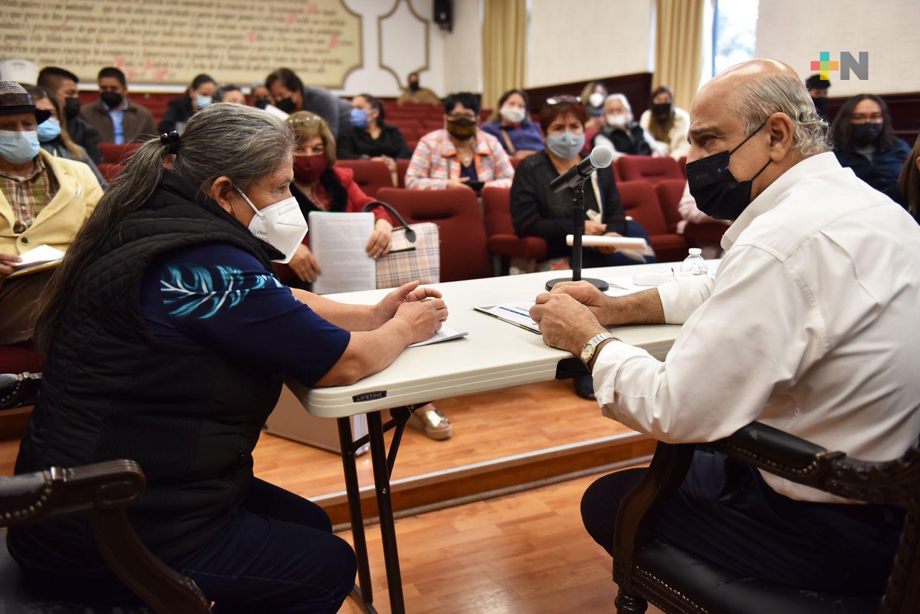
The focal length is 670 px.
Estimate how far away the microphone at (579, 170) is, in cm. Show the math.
Opposite edges: (555, 192), (610, 149)
True span across the view ~ 17.0 cm
Apparent span = sqrt((610 - 555)**2 + (192 - 149)**2) = 70 px
Depth = focal length * true span / apparent span = 670 * 17.0 / 70 = 162.7 cm
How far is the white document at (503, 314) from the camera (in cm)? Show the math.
Opposite edges: (474, 307), (540, 332)
True span across the view ~ 16.2 cm
Apparent span = sqrt((540 - 474)**2 + (332 - 307)**2) = 71 px
Depth = focal length * true span / apparent span = 670 * 16.2 / 71 = 152.9 cm
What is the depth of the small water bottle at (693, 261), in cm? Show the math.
Opposite edges: (679, 268), (708, 268)
True span across the view ~ 8.0 cm
Apparent span = 708 - 679 = 29 px
Depth = focal length * true span / apparent span = 670 * 8.0 / 29 = 184.8 cm
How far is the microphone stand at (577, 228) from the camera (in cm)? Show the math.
Opposite edges: (577, 180), (577, 280)
True span across the view ~ 26.0 cm
Apparent span = 280 - 180 = 100 px
Depth = focal length * true span / apparent span = 670 * 26.0 / 100 = 174.2 cm
